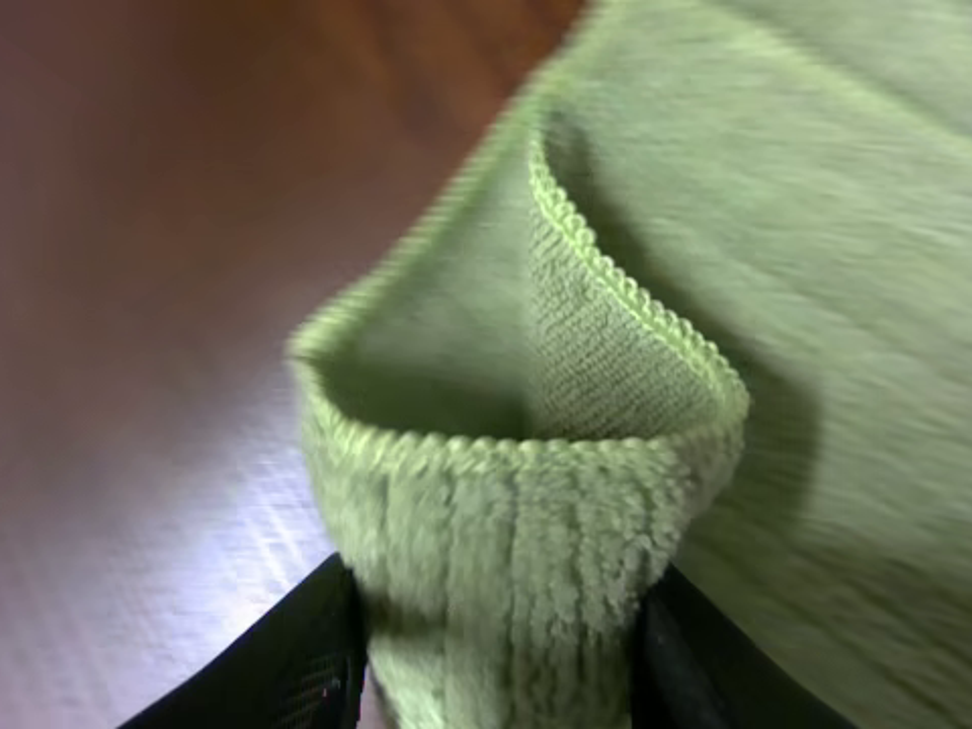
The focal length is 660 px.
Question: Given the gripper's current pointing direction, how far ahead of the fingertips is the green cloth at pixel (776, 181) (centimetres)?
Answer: 5.1 cm

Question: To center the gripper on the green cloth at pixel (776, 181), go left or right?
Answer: right

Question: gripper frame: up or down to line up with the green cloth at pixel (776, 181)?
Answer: up

